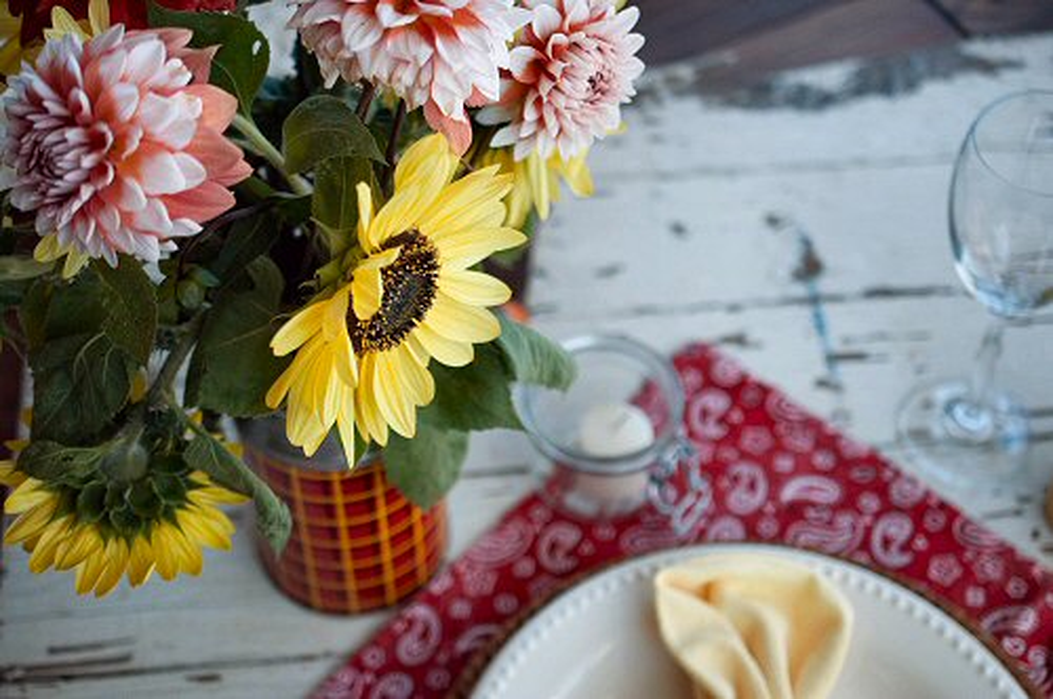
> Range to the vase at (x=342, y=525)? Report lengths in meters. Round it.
1.08 m
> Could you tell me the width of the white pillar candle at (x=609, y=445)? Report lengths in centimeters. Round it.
5 cm
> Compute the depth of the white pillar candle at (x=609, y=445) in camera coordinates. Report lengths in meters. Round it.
1.17 m
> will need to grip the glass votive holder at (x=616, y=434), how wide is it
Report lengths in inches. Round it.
4 in
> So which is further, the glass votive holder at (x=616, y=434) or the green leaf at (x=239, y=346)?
The glass votive holder
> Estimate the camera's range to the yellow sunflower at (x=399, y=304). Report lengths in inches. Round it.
34 in
